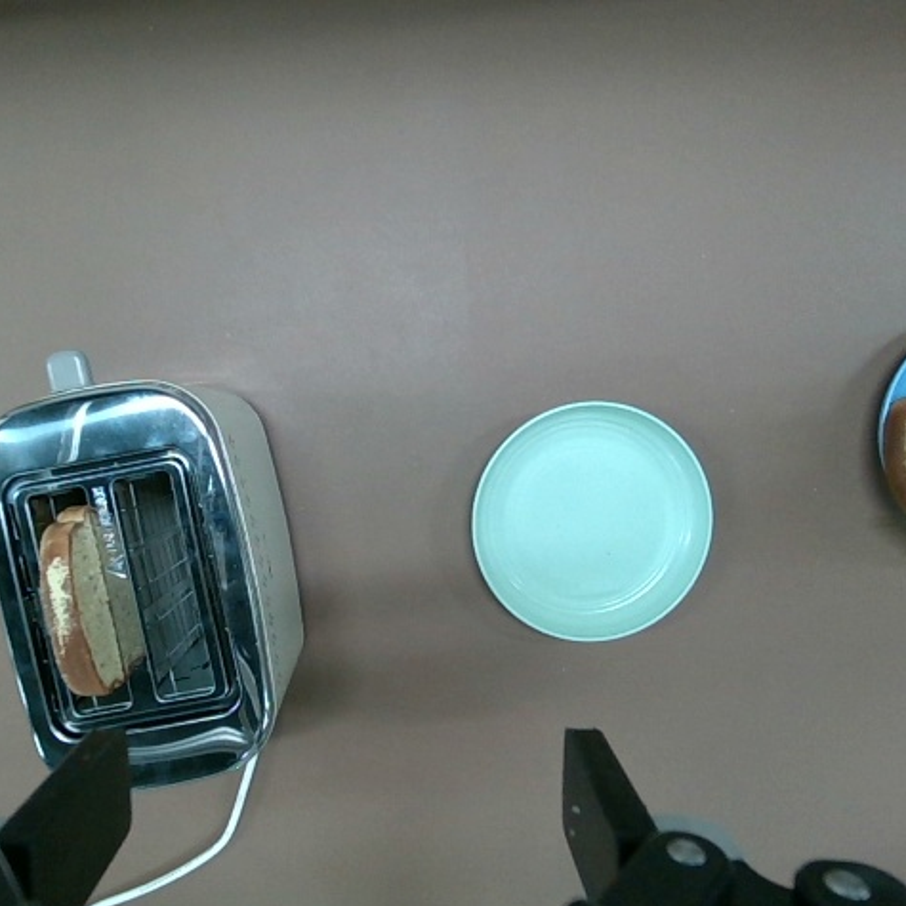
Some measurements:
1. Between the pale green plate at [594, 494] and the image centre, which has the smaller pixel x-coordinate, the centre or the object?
The centre
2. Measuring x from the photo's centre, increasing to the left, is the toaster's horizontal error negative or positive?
Positive
